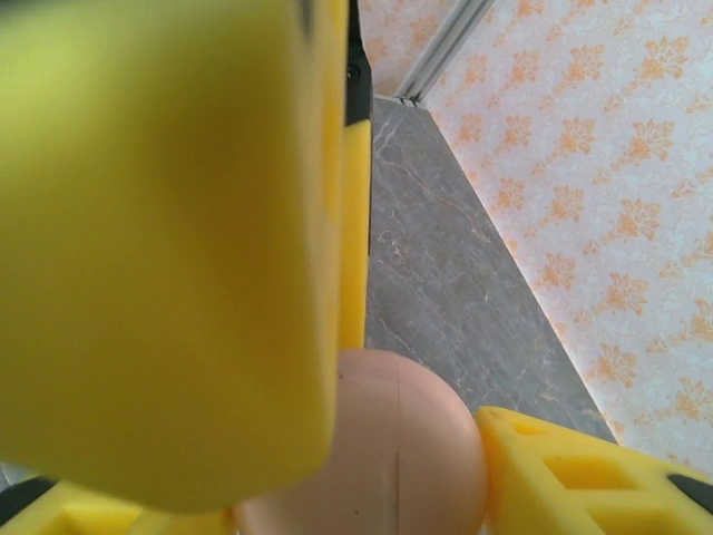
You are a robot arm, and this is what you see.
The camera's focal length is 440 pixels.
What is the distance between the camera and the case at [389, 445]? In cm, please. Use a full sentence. The case at [389, 445] has a depth from the camera of 7.3cm.
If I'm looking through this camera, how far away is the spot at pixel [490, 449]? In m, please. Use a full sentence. The depth of the spot at pixel [490, 449] is 0.080m.
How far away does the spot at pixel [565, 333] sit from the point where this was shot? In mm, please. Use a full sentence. The estimated depth of the spot at pixel [565, 333] from the camera is 609mm.
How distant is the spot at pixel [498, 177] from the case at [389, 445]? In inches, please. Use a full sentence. The distance of the case at [389, 445] from the spot at pixel [498, 177] is about 26.9in.
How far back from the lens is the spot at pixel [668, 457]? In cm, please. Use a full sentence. The z-distance from the camera to the spot at pixel [668, 457] is 51.6cm.
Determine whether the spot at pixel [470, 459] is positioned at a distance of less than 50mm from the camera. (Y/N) N
